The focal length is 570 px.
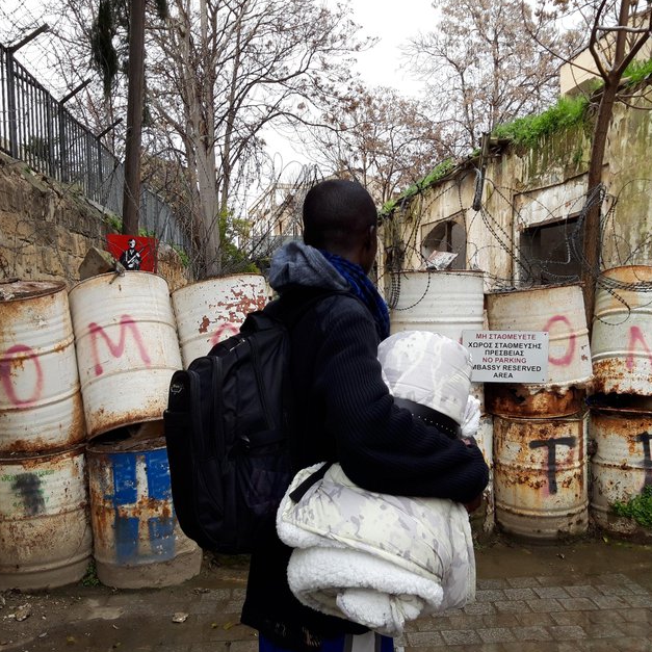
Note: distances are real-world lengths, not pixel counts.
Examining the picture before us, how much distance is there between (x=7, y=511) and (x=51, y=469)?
0.35m

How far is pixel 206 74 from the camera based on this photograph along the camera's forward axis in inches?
523

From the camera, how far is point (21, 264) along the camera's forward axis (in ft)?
17.6

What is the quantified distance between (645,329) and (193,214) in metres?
4.59

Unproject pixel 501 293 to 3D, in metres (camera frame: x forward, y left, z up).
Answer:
(4.35, -1.33, 0.24)

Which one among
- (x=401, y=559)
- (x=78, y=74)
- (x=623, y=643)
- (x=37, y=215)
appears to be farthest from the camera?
(x=78, y=74)

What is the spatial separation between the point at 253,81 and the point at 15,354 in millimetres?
14153

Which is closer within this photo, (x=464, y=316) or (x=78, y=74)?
(x=464, y=316)

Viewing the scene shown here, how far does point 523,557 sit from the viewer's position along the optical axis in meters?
4.10

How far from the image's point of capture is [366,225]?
1602mm

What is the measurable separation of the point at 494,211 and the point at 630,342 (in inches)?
223

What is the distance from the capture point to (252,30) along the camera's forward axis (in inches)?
611

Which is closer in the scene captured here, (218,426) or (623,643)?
(218,426)

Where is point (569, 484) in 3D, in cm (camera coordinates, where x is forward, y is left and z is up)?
(418, -178, -116)

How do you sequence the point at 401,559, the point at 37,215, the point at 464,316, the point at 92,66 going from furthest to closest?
the point at 92,66 → the point at 37,215 → the point at 464,316 → the point at 401,559

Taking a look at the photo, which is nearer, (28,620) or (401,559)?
(401,559)

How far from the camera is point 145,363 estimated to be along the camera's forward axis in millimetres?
3592

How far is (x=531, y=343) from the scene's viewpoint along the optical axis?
4130 mm

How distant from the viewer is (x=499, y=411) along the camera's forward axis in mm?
4382

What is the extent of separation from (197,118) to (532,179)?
25.3 feet

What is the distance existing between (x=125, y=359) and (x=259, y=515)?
7.96 ft

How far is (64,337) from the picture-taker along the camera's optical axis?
3585 millimetres

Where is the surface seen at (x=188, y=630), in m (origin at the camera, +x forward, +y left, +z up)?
(3.19, 0.77, -1.70)
